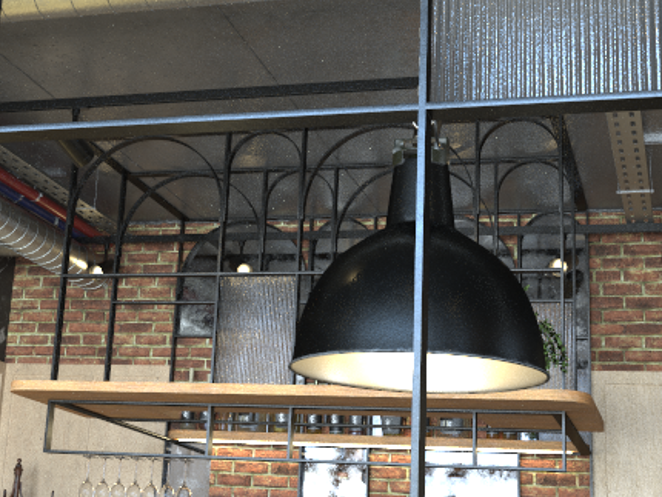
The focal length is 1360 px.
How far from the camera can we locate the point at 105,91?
546cm

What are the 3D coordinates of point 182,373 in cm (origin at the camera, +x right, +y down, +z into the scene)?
(-79, 66, 720)

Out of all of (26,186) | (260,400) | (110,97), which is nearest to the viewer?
(110,97)

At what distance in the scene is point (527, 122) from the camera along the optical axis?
5.66 meters

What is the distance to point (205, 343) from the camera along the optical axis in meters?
7.21

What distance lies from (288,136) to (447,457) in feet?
6.13

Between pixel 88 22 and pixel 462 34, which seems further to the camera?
pixel 88 22

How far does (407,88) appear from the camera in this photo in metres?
4.84

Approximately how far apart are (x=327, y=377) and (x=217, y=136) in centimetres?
310

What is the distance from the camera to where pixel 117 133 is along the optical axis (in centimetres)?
208

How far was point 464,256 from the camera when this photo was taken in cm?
271

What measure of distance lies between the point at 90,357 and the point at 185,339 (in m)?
0.56

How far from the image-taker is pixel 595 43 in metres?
1.92

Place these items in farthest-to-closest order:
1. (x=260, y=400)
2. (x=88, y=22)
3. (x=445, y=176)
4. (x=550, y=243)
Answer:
(x=550, y=243), (x=260, y=400), (x=88, y=22), (x=445, y=176)

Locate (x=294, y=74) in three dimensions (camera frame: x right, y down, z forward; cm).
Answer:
(-14, -67, 521)

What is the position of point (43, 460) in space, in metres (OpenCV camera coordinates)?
(-1.54, 1.14, 7.26)

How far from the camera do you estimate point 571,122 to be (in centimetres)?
564

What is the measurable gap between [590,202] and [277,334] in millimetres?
1954

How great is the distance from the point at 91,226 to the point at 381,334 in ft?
15.8

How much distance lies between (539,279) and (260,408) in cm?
185

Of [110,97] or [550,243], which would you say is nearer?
[110,97]

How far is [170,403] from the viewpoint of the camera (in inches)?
221
